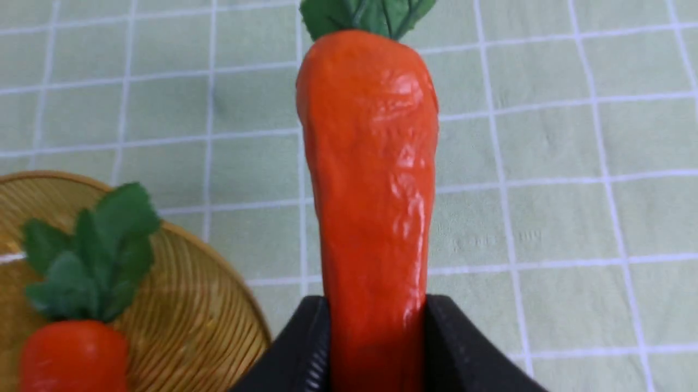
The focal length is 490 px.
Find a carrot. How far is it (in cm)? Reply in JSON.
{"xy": [367, 102], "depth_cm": 9.7}
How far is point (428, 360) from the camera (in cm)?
10.5
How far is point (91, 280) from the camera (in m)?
0.190
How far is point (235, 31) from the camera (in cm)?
26.5
